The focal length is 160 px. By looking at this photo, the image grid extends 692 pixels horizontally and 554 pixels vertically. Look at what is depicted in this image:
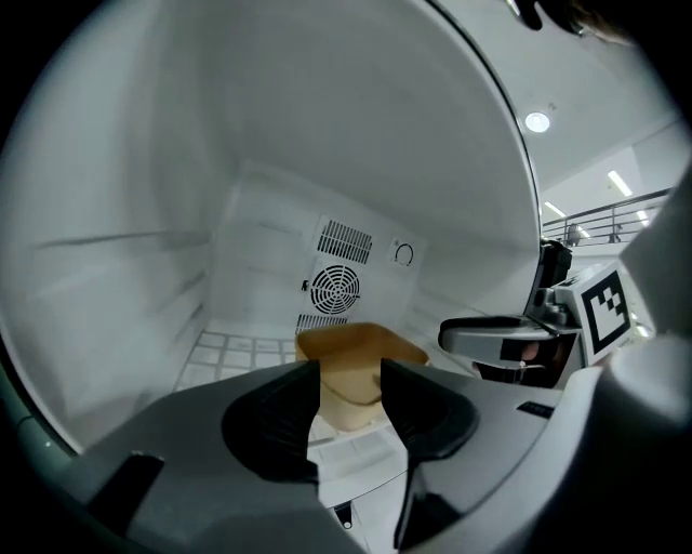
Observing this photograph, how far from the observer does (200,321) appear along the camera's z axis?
5.86 inches

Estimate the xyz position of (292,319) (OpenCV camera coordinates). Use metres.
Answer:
(-0.087, 0.063, 0.238)

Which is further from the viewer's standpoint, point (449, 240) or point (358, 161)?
point (449, 240)

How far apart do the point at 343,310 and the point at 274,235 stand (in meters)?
0.154

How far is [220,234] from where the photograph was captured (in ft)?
0.525

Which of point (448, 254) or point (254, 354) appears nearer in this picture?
point (254, 354)

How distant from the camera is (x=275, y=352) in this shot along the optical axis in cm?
19.0

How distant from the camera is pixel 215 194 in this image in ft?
0.394

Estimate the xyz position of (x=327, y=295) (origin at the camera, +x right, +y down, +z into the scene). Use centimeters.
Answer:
(-3.3, 2.5, 23.8)

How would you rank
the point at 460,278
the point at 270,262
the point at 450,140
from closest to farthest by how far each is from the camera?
1. the point at 450,140
2. the point at 270,262
3. the point at 460,278

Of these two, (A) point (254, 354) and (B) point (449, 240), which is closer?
(A) point (254, 354)

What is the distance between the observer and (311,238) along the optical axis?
0.220m

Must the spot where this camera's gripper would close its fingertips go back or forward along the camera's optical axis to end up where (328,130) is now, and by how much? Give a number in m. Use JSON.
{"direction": "back", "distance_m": 0.019}

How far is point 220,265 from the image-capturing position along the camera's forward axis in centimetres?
17.2

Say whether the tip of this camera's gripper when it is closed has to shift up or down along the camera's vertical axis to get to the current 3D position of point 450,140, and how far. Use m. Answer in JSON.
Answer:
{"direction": "up", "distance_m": 0.135}

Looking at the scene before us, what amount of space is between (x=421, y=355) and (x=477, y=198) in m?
0.169

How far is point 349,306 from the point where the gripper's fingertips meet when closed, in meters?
0.158

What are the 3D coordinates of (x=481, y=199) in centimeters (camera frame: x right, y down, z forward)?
(11.7, -7.0, 11.2)

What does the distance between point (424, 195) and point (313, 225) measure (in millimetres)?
145

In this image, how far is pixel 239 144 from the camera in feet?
0.362

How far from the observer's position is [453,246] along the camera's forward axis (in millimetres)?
267

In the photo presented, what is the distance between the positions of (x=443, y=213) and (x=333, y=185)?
0.473 ft

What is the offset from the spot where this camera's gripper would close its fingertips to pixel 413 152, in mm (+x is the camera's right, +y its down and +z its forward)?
(37, -143, -17)

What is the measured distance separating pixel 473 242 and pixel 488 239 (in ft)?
0.124

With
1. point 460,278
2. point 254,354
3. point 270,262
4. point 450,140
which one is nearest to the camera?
point 450,140

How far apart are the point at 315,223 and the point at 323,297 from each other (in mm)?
106

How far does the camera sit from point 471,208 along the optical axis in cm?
13.5
